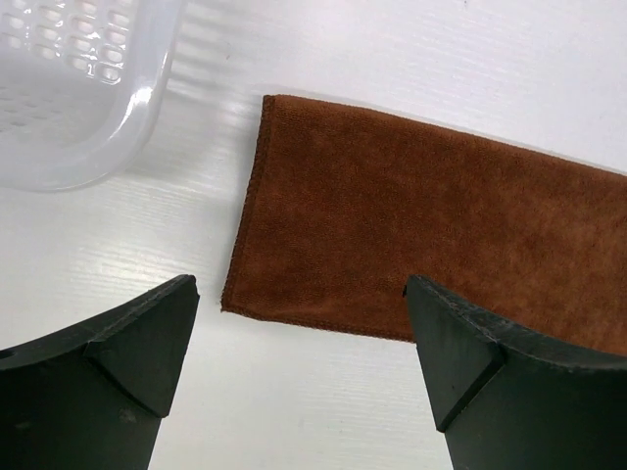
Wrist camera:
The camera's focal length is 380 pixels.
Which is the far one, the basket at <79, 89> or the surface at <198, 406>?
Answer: surface at <198, 406>
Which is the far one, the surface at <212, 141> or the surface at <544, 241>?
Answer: surface at <544, 241>
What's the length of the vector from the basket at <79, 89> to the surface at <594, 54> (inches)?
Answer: 12.4
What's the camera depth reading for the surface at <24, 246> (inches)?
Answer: 8.9
